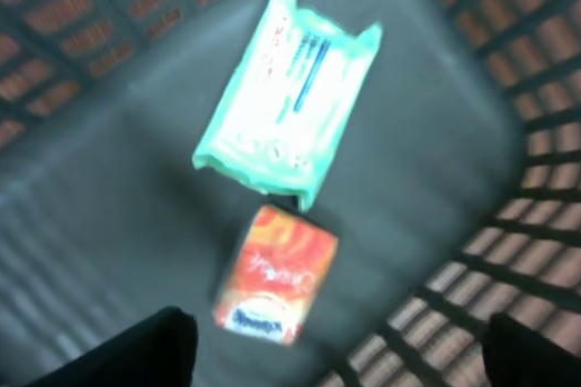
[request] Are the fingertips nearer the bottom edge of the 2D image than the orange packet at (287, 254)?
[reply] yes
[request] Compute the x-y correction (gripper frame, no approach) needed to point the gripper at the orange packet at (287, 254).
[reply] left by 33 mm / down by 66 mm
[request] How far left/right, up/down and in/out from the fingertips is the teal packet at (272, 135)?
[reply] left by 41 mm / up by 8 mm / forward by 158 mm
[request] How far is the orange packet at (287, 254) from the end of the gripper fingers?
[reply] 151 mm
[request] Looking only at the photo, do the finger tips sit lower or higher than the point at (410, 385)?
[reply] higher
